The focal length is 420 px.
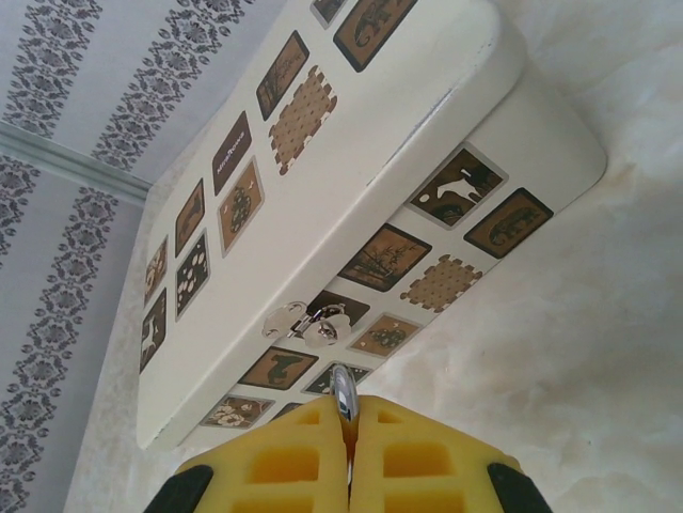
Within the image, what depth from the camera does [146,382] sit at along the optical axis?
0.745 feet

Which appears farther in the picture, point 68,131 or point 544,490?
point 68,131

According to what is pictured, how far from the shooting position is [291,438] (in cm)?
7.2

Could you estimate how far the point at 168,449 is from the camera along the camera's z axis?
20.9cm

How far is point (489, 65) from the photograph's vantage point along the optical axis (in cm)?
11.1

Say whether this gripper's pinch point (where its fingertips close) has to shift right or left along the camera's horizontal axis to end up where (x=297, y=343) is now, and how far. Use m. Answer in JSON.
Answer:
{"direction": "left", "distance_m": 0.020}

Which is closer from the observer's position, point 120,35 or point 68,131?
point 120,35

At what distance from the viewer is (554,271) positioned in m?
0.16

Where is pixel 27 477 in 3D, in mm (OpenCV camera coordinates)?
(-461, 317, 610)

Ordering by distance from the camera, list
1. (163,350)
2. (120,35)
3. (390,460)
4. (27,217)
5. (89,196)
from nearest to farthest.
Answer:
(390,460), (163,350), (120,35), (27,217), (89,196)

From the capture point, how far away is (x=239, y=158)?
218 millimetres

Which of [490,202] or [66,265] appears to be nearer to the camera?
[490,202]

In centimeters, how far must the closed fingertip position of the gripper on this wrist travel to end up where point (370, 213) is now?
6.7

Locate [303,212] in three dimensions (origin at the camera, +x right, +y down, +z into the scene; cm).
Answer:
(-1.4, -1.8, 15.2)

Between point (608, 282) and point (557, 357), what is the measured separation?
0.03m

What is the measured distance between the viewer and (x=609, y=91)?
0.17 metres

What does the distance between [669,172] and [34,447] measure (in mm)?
812

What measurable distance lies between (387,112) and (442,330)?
0.11 m

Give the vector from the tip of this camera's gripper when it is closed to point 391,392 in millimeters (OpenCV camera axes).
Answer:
(24, 29, 113)

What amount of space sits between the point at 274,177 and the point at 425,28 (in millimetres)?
82

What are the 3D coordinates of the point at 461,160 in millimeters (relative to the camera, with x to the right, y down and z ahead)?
(38, -32, 134)

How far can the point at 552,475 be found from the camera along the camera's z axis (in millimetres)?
142

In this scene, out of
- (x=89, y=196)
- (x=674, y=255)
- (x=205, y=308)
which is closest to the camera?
(x=674, y=255)

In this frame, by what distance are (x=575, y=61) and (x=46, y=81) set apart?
720 mm

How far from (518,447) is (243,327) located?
0.366ft

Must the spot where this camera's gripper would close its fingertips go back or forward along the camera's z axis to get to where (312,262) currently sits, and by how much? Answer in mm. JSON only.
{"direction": "forward", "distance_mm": 51}

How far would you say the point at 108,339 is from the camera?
733 millimetres
